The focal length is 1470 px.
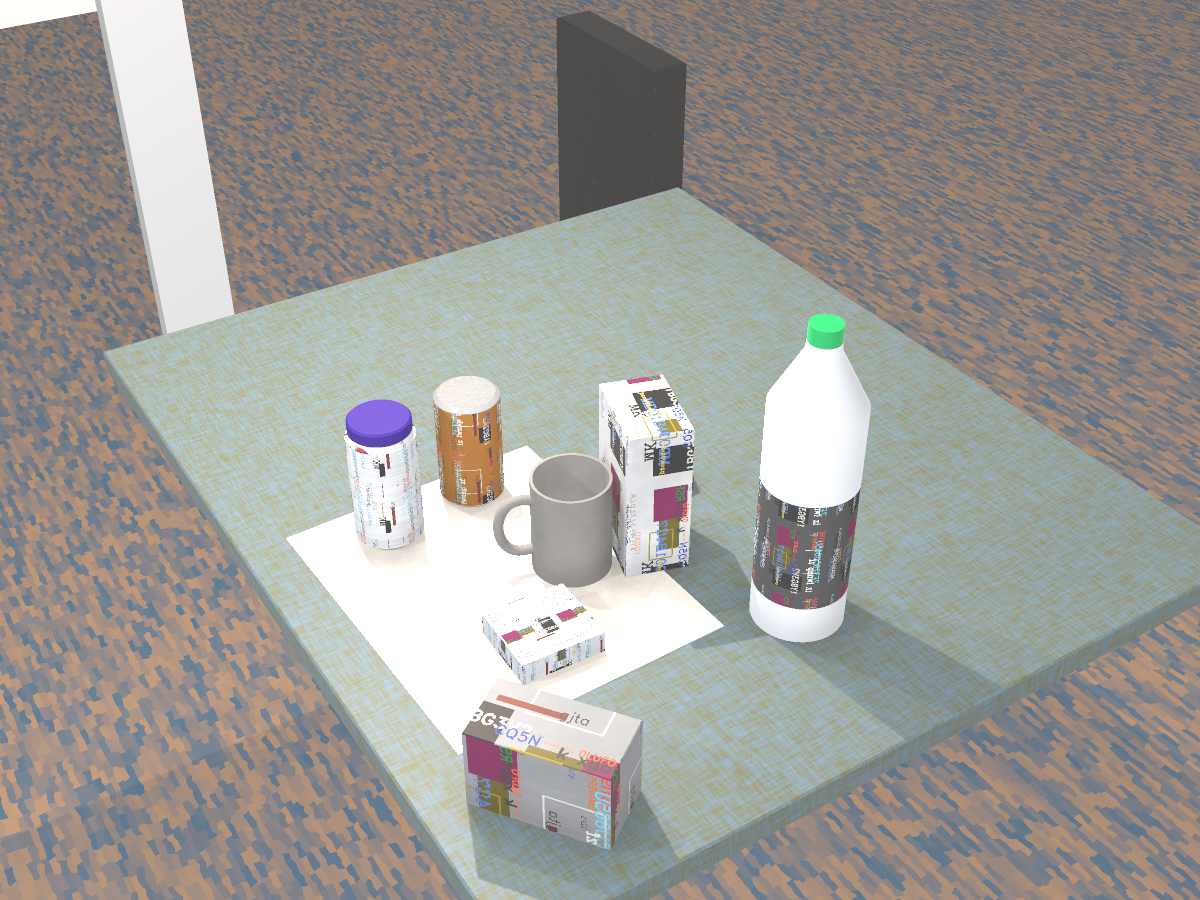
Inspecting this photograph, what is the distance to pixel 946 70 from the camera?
489.0 centimetres

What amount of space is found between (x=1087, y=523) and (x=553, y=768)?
0.660m

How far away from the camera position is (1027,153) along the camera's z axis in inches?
171.60

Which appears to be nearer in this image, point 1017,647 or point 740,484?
point 1017,647

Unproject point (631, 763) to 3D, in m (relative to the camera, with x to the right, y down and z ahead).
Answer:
(0.025, 0.244, 1.144)

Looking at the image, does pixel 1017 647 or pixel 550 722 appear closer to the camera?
pixel 550 722

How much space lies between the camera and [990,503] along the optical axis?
1.503 meters

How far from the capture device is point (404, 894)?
7.252 ft

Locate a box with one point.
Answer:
[553,762]

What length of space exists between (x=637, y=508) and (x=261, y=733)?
133.6 cm

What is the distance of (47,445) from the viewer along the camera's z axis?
314.9 cm

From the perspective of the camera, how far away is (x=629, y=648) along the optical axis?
52.31 inches

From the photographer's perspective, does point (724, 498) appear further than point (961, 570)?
Yes

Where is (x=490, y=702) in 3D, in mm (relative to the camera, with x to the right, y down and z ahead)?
(-87, 200, 1162)

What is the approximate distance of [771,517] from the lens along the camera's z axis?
1.274 meters

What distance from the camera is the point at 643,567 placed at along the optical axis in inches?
55.36

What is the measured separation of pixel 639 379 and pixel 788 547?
229 mm

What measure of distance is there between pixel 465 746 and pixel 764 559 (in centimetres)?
32.8
